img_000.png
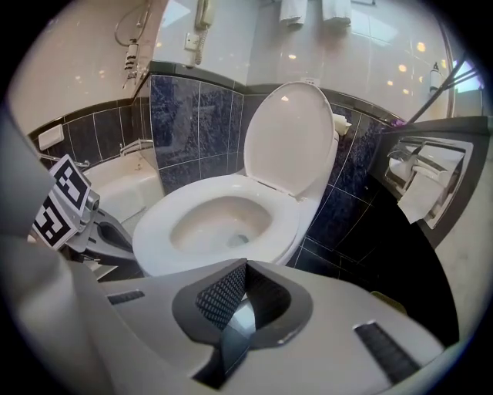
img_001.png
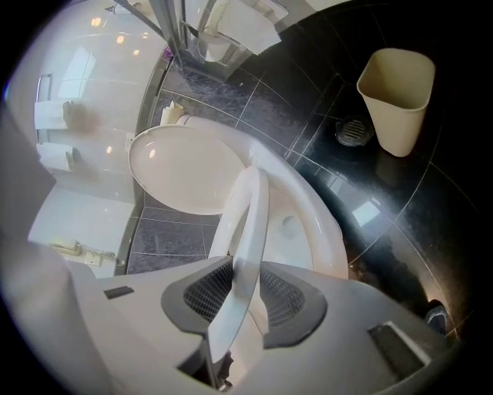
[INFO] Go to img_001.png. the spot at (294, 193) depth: 24 cm
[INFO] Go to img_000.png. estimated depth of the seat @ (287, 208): 36 cm
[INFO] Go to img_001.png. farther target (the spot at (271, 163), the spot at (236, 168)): the spot at (236, 168)
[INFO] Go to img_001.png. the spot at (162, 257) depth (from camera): 49 cm
